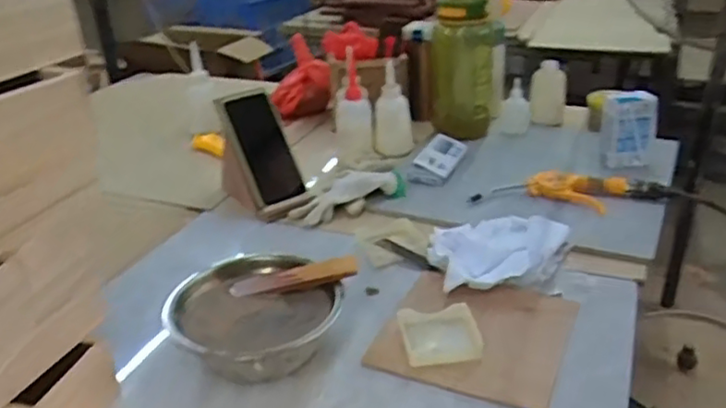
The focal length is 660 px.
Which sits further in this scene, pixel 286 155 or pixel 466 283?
pixel 286 155

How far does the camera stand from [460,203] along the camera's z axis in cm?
96.8

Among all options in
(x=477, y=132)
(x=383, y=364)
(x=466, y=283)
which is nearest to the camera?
(x=383, y=364)

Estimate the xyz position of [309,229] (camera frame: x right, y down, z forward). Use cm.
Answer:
(-7.4, 3.5, 92.3)

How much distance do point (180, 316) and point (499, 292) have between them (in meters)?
0.349

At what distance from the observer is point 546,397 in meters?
0.606

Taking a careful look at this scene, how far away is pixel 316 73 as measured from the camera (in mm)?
1420

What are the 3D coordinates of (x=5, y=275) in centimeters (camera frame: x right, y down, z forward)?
(-26.8, 5.4, 49.7)

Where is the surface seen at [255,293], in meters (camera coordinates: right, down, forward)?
(-0.115, 0.095, 0.707)

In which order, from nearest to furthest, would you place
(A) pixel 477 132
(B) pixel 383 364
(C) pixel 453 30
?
1. (B) pixel 383 364
2. (C) pixel 453 30
3. (A) pixel 477 132

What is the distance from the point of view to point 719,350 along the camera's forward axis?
1.274 metres

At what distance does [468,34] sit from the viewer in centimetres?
113.7

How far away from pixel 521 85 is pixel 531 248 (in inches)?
17.82

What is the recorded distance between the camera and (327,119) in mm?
1352

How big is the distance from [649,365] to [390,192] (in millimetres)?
690

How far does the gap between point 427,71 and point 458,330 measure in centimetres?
67.7

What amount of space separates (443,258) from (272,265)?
0.205 metres

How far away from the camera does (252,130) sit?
99.8 cm

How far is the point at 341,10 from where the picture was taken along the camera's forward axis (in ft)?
7.910

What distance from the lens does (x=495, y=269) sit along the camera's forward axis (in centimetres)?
76.8

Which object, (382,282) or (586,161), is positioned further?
(586,161)

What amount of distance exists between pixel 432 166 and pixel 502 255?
0.279m

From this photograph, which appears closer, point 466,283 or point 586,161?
point 466,283
